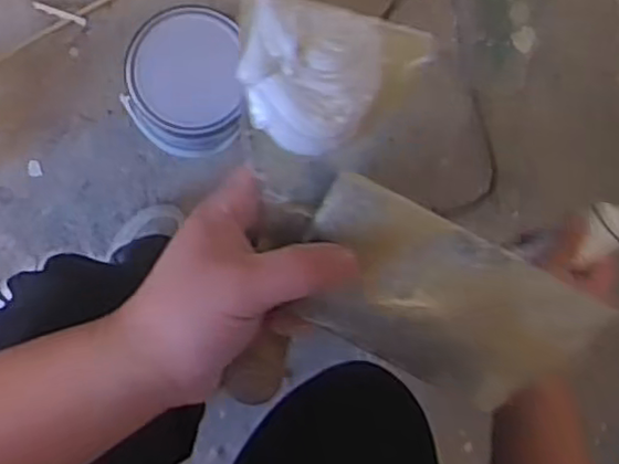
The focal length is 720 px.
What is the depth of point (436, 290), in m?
0.328
